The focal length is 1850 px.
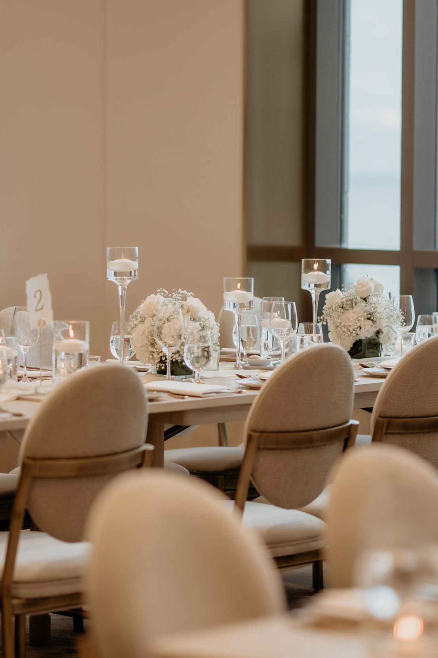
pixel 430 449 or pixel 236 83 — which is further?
pixel 236 83

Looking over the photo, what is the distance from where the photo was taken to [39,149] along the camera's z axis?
30.7 ft

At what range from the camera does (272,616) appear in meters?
2.37

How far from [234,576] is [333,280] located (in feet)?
28.4

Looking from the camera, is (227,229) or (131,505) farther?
(227,229)

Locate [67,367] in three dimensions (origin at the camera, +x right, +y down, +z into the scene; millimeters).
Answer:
(-431, 109, 5261)

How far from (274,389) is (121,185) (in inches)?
205

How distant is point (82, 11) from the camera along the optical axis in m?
9.52

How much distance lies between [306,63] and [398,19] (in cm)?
90

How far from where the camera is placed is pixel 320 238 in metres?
11.0

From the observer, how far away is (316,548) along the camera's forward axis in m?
5.01

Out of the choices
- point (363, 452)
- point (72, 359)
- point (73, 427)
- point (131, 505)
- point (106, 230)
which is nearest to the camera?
point (131, 505)

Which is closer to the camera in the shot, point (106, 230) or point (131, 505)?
point (131, 505)

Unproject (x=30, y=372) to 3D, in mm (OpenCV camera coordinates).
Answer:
(-636, 147, 6257)

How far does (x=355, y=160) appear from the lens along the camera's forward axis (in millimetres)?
10777

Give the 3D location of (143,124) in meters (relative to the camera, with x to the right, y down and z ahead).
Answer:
(-0.40, -1.10, 9.94)

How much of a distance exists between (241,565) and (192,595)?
0.30ft

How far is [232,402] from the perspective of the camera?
17.1 ft

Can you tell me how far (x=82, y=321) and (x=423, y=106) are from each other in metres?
5.08

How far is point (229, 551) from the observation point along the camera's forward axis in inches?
92.4

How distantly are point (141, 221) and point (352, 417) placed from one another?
1635 millimetres

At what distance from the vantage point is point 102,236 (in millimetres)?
9712

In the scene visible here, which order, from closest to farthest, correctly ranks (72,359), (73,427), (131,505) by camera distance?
1. (131,505)
2. (73,427)
3. (72,359)
